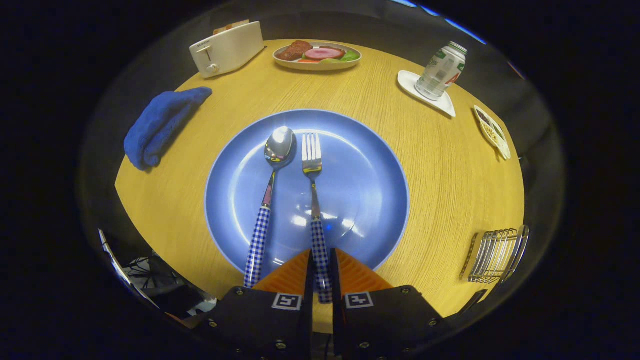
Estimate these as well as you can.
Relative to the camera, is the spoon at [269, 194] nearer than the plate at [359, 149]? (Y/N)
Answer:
Y
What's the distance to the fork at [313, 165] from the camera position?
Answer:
16.9cm
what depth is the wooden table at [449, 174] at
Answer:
19.5cm
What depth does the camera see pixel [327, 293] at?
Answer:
11.0cm
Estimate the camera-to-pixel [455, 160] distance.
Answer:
20.4cm
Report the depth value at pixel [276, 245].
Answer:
14.9cm
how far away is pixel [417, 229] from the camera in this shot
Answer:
17.0cm
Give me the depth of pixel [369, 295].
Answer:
6.5cm
